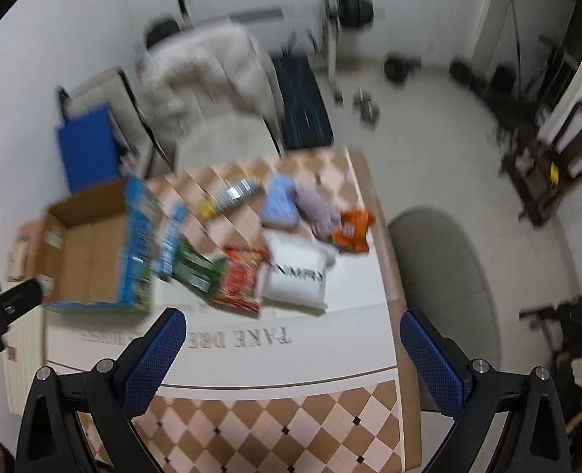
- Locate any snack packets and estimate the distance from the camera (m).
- [252, 253], 0.452 meters
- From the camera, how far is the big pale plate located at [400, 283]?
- No big pale plate in view, so I can't say.
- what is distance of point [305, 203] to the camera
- roughly 0.465 meters
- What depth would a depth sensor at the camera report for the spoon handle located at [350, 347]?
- I can't spot any spoon handle.
